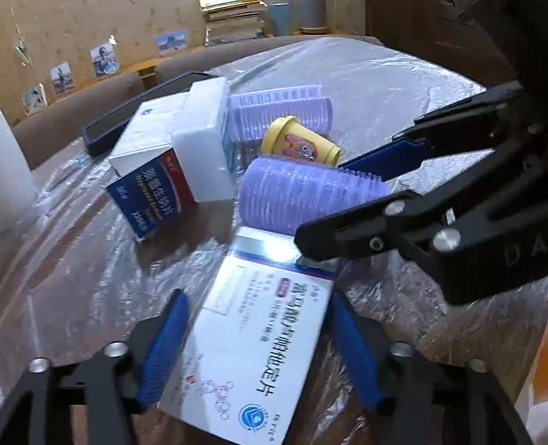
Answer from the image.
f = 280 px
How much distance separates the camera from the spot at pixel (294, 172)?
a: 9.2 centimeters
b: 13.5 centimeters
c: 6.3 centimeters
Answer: b
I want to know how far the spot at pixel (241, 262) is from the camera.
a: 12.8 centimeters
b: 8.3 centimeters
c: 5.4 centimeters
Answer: a
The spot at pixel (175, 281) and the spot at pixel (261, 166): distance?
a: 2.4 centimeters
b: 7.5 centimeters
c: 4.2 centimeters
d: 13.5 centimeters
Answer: b
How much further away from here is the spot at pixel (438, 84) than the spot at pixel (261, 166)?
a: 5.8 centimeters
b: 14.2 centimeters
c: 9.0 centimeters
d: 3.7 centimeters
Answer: b
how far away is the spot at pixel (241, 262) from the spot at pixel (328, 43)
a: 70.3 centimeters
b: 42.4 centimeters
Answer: b
